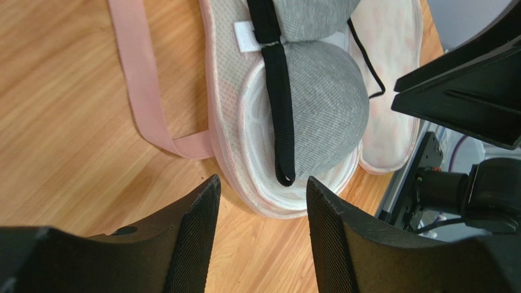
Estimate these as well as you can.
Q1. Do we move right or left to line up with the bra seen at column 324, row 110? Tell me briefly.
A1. My answer: right.

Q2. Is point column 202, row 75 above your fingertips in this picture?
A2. Yes.

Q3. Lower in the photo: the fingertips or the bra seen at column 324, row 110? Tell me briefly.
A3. The fingertips are lower in the photo.

